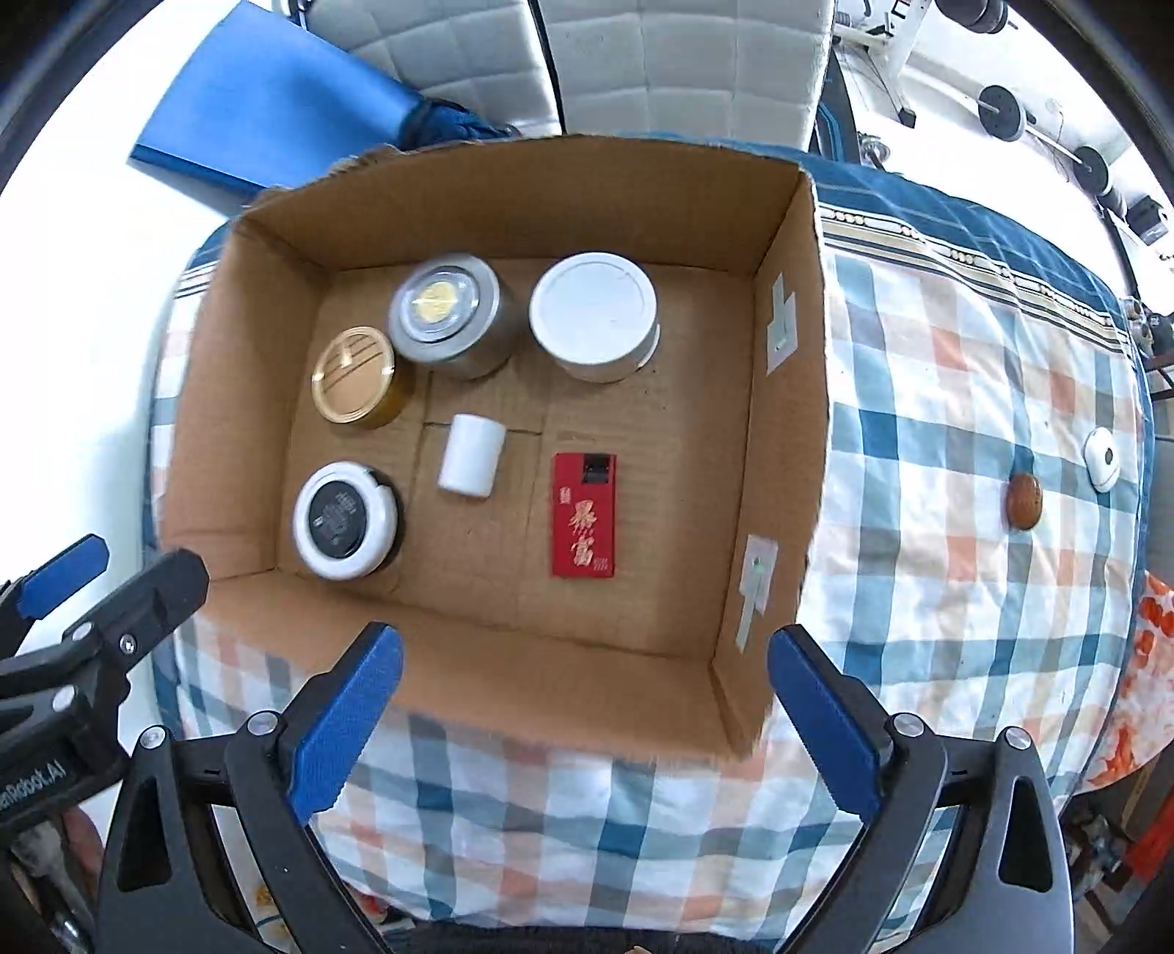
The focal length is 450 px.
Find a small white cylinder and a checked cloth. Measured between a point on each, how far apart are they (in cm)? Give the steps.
Small white cylinder: at (471, 456), depth ≈ 23.9 cm
Checked cloth: at (954, 439), depth ≈ 22.4 cm
Difference across the image ≈ 30.9 cm
Depth difference = 23.9 - 22.4 = 1.5 cm
Distance = √(difference across the image² + depth difference²) = √(30.9² + 1.5²) = 30.9 cm
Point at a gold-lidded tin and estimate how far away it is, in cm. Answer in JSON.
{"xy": [354, 374], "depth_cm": 24.4}
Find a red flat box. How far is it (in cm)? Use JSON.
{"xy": [582, 515], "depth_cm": 24.2}
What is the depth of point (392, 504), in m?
0.253
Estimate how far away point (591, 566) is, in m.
0.241
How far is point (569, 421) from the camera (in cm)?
25.6
